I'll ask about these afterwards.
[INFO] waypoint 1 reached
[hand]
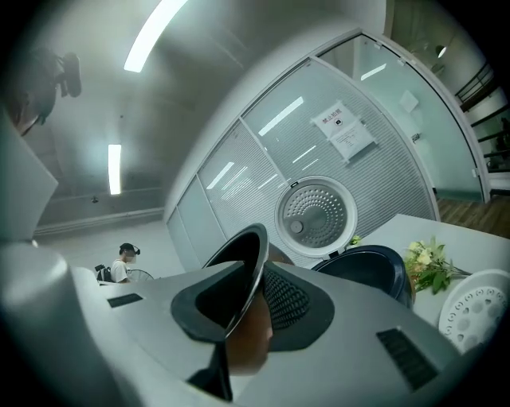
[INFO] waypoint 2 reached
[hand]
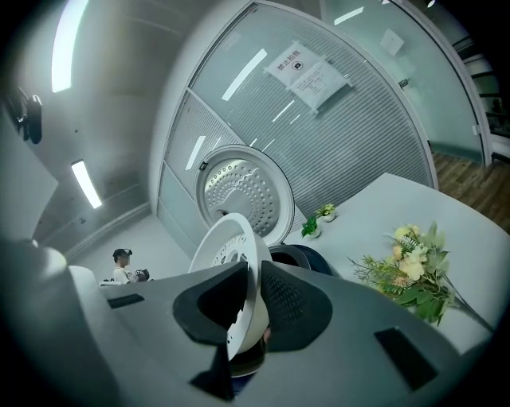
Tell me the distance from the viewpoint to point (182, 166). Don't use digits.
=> one hundred twenty-nine centimetres
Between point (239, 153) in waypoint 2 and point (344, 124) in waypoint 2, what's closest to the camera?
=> point (239, 153) in waypoint 2
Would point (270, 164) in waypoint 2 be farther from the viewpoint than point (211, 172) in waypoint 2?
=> no
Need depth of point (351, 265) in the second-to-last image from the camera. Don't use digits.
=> twenty-seven centimetres
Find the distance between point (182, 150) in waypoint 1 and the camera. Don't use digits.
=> two hundred two centimetres
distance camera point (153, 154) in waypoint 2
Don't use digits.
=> one hundred forty-five centimetres
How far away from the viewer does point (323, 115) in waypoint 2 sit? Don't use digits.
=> fifty-five centimetres
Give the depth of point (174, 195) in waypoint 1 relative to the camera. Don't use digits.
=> two hundred thirty-four centimetres
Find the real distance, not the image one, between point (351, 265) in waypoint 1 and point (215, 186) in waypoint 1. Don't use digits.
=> one hundred sixty-four centimetres
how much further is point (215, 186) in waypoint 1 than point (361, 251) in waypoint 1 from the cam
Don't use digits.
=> one hundred thirty-seven centimetres
